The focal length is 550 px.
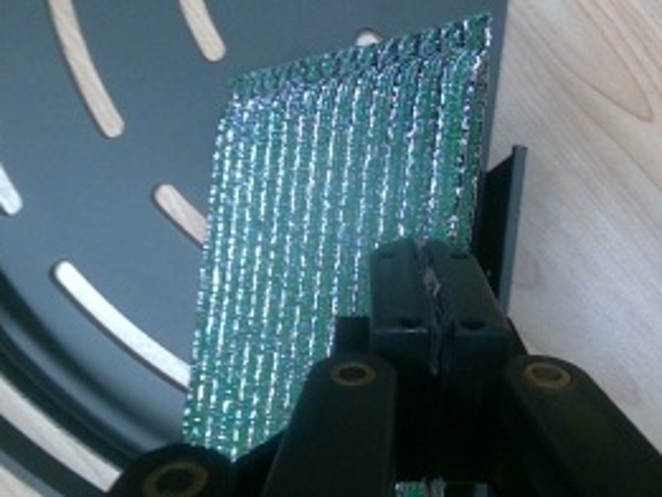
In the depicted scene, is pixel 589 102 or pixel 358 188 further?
pixel 589 102

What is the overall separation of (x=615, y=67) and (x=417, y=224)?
102 mm

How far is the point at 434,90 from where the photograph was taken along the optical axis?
12.7 cm

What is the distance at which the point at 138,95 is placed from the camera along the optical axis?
0.180 m

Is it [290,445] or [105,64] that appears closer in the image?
[290,445]

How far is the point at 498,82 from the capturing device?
17.6cm

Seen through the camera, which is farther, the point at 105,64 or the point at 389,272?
the point at 105,64

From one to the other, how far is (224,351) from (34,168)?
0.276 ft

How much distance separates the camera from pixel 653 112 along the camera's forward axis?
17.4 cm

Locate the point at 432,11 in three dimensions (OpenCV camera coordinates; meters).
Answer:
(0.033, -0.076, 0.177)

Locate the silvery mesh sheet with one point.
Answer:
(333, 214)

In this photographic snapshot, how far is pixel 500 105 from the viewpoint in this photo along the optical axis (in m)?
0.176

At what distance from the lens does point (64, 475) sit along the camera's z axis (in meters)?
0.146

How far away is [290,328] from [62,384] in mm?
79

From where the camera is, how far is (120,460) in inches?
6.76

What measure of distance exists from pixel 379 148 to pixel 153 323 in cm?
9.2

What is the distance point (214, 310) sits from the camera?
0.567 feet

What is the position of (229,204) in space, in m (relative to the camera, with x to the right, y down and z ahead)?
(-0.031, -0.014, 0.174)
